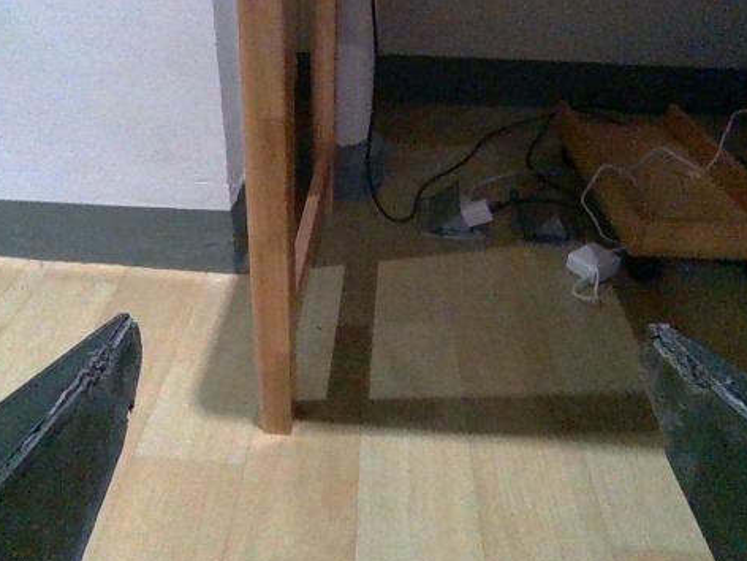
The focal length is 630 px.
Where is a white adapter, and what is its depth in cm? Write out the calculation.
Position in the image: (592, 260)
Opposite edges: (572, 253), (613, 273)
Span in pixels = √((613 − 572)² + (273 − 253)²) = 46 px
Physical span ≈ 6.5 cm
Distance = focal length × physical span ÷ span in pixels = 630 × 6.5 ÷ 46 = 89.0 cm
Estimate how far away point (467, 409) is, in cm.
72.6
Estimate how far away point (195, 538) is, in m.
0.59
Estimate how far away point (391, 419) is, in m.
0.71
